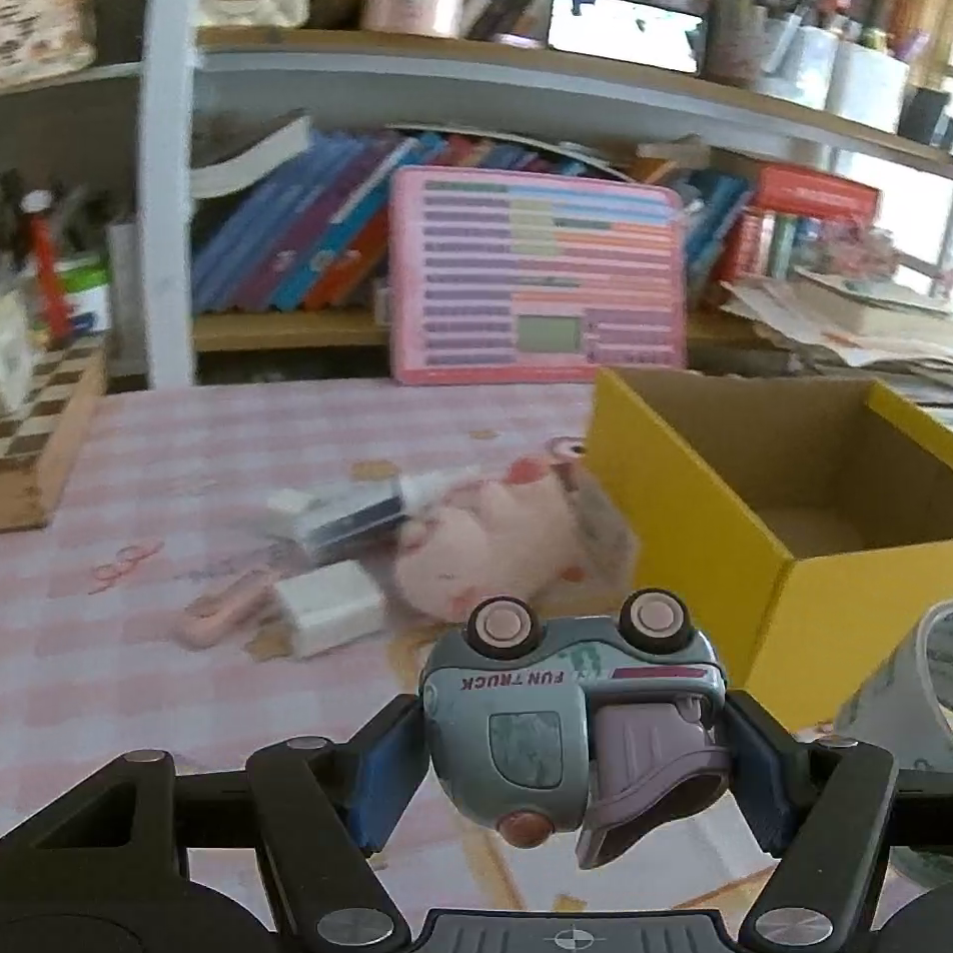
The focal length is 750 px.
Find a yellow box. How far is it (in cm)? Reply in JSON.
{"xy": [811, 517], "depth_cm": 58.1}
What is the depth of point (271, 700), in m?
0.345
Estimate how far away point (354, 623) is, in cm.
38.4
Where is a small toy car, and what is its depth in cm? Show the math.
Pixel: (561, 724)
Endpoints: (428, 738), (715, 722)
Apparent span = sqrt((715 - 428)^2 + (738 - 722)^2) = 287 px
Physical span ≈ 5.1 cm
Depth = focal length * physical span / apparent span = 750 * 5.1 / 287 = 13.3 cm
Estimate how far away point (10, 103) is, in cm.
60.4
